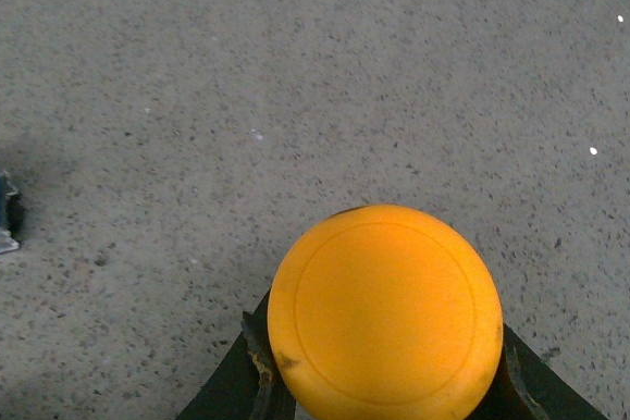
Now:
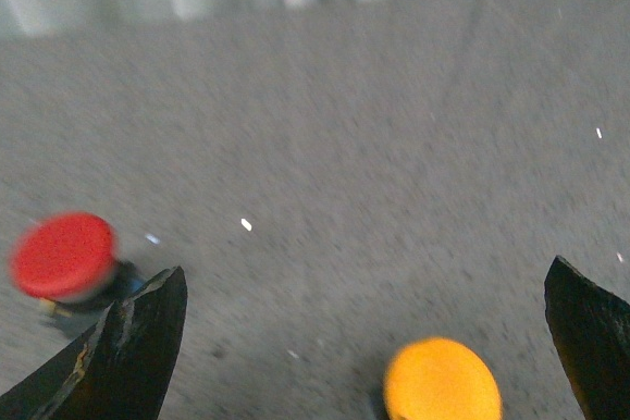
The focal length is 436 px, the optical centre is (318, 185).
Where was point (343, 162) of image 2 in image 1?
[274, 38]
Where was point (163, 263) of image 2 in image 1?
[36, 155]
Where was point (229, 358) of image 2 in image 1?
[113, 266]
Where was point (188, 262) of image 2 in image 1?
[68, 154]
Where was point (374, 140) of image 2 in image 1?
[315, 13]
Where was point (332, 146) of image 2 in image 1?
[262, 19]
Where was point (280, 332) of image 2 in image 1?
[178, 235]
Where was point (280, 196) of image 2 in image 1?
[192, 77]
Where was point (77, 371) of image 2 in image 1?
on the gripper
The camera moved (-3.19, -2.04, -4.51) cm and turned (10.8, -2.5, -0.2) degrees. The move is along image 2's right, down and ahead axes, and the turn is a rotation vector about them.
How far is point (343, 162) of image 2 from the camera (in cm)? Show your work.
Same point in image 1: (274, 38)
Lens distortion: small
Corrected for the turn = (274, 38) rotated by (-10.8, 2.5, 0.2) degrees = (295, 125)
Shift in x = 295 − 343 = -48 px
Pixels from centre = 295 − 318 = -23 px
Depth = (focal length × move right − pixels from centre × move ahead) ÷ shift = (436 × (-3.19) − (-23) × (-4.51)) ÷ (-48) = (-1390.84 − 103.73) ÷ (-48) = -1494.57 ÷ (-48) = 31.1 cm
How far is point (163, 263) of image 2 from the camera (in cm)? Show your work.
Same point in image 1: (36, 155)
Lens distortion: small
Corrected for the turn = (36, 155) rotated by (-10.8, 2.5, 0.2) degrees = (61, 236)
Shift in x = 61 − 163 = -102 px
Pixels from centre = 61 − 318 = -257 px
Depth = (focal length × move right − pixels from centre × move ahead) ÷ shift = (436 × (-3.19) − (-257) × (-4.51)) ÷ (-102) = (-1390.84 − 1159.07) ÷ (-102) = -2549.91 ÷ (-102) = 25.0 cm
